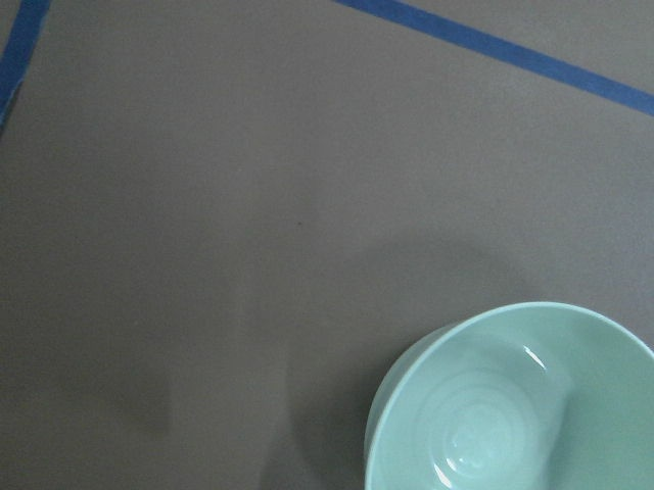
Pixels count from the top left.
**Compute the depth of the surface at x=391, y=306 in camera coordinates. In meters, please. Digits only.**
0.197

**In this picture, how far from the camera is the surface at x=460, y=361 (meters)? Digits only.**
0.199

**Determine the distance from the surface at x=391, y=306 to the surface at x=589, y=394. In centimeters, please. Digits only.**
9.2

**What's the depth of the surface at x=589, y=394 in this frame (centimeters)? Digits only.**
20.0

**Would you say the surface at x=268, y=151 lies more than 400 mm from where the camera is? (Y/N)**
N

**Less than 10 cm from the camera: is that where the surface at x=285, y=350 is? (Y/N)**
N

